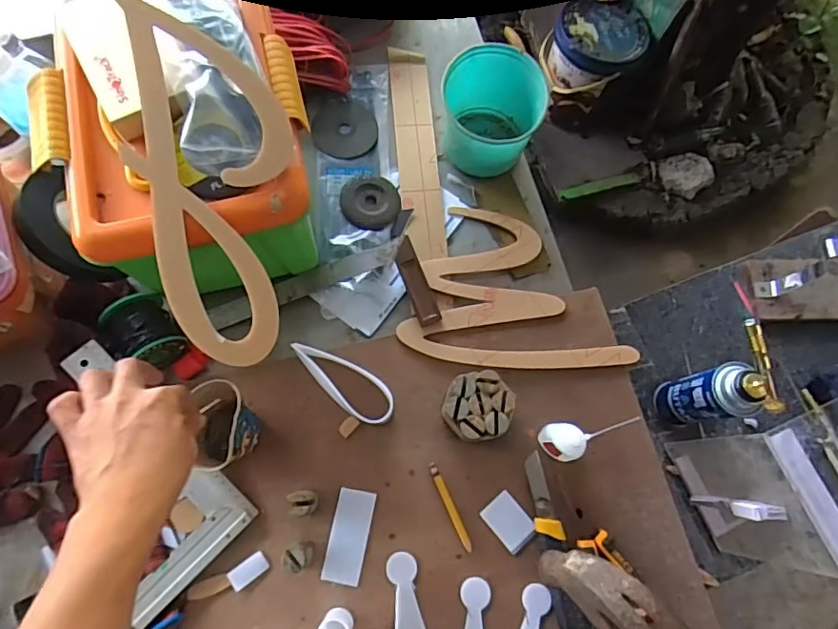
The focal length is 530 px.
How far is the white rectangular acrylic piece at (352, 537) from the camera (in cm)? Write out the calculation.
Edges: (358, 489), (339, 584)
Physical span across the line of sight ≈ 10.3 cm
Apparent span = √((358 − 339)² + (584 − 489)²) = 97 px
Distance from the camera = focal length × physical span ÷ apparent span = 530 × 10.3 ÷ 97 = 56.3 cm
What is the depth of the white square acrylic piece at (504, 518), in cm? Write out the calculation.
Edges: (491, 501), (527, 542)
Physical span across the line of sight ≈ 6.0 cm
Apparent span = √((527 − 491)² + (542 − 501)²) = 55 px
Distance from the camera = focal length × physical span ÷ apparent span = 530 × 6.0 ÷ 55 = 57.8 cm
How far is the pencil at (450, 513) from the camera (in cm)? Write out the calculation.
Edges: (430, 463), (470, 552)
Physical span across the line of sight ≈ 10.5 cm
Apparent span = √((470 − 430)² + (552 − 463)²) = 98 px
Distance from the camera = focal length × physical span ÷ apparent span = 530 × 10.5 ÷ 98 = 56.8 cm
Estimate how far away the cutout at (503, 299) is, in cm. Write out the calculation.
Edges: (424, 281), (638, 353)
Physical span across the line of sight ≈ 27.4 cm
Apparent span = √((638 − 424)² + (353 − 281)²) = 226 px
Distance from the camera = focal length × physical span ÷ apparent span = 530 × 27.4 ÷ 226 = 64.3 cm
